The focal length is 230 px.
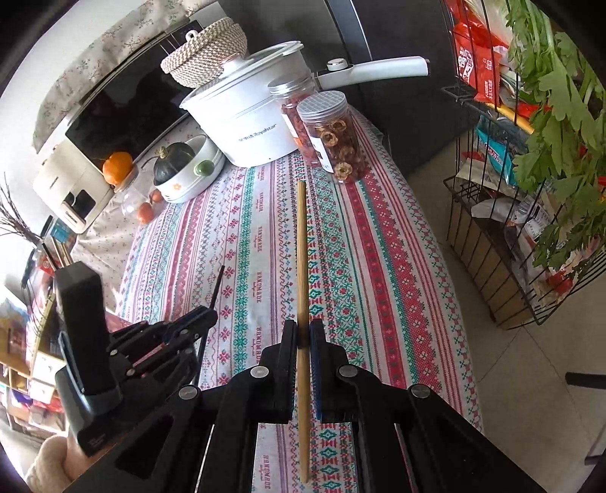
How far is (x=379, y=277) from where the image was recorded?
0.732 ft

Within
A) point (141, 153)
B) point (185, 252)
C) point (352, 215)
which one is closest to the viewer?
point (352, 215)

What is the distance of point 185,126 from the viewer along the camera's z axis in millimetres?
510

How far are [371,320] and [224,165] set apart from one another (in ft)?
1.413

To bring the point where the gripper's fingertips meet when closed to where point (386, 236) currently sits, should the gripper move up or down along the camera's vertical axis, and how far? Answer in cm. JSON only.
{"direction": "up", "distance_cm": 6.9}

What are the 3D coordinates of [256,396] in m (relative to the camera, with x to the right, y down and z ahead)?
(-0.016, 0.044, 0.069)

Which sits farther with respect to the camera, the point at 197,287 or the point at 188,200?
the point at 188,200

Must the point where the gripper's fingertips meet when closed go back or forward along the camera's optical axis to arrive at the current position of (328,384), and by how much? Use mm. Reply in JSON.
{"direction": "back", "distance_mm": 58}

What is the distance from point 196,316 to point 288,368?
16.1cm

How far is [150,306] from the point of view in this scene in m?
0.340

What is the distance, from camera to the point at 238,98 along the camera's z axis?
253mm

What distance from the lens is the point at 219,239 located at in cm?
34.2

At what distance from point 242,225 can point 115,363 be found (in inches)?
10.04

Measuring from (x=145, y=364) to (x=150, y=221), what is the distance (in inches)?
18.14

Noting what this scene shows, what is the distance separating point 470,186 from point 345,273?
298mm

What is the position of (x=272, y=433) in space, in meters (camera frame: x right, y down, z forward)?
(-0.032, 0.163, 0.185)

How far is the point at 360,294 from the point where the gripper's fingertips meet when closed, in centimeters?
10.9

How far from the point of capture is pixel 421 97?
430 millimetres

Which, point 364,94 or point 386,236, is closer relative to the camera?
point 386,236

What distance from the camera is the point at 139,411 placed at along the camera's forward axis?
0.095 m

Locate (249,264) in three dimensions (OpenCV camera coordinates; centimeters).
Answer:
(-7.1, -0.2, 29.7)

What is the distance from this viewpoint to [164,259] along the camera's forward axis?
37.8 centimetres

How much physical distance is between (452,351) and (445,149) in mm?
759

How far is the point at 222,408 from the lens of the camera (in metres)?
0.056

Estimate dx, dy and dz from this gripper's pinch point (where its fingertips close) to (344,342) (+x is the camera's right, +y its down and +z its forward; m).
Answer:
(0.036, 0.034, 0.078)

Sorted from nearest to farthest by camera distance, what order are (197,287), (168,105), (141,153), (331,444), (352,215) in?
1. (331,444)
2. (352,215)
3. (197,287)
4. (168,105)
5. (141,153)
